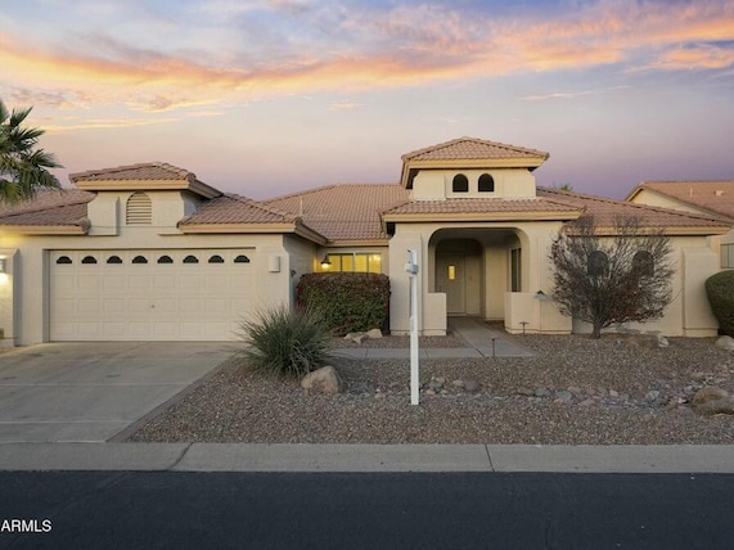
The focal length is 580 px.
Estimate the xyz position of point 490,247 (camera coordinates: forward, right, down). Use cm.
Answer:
(2044, 435, -98)

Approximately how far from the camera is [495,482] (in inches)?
211

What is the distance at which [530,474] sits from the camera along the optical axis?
5.54 m

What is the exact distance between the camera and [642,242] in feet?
44.7

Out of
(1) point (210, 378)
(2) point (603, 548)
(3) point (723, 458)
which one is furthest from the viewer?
(1) point (210, 378)

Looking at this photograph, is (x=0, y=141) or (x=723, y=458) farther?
(x=0, y=141)

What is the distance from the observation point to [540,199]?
1635cm

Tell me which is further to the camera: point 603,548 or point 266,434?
point 266,434

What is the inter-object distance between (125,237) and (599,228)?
41.3 ft

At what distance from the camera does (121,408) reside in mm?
8278

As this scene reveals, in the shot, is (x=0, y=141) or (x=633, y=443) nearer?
(x=633, y=443)

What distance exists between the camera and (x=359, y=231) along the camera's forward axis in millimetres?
20174

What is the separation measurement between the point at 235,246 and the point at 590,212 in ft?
34.0

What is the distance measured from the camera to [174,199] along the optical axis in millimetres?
15005

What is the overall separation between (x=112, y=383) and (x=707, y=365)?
11.4 meters

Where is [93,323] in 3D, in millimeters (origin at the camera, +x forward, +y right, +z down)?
(15087, -7096, 1249)

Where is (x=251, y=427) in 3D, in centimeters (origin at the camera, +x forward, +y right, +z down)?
(707, -141, 185)

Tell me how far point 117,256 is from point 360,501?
12325 mm

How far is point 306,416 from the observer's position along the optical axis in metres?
7.38

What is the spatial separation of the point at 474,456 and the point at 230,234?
34.5ft

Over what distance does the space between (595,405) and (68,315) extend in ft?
42.5

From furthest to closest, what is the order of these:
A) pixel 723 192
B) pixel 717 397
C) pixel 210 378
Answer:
pixel 723 192
pixel 210 378
pixel 717 397

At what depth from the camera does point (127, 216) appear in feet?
49.4
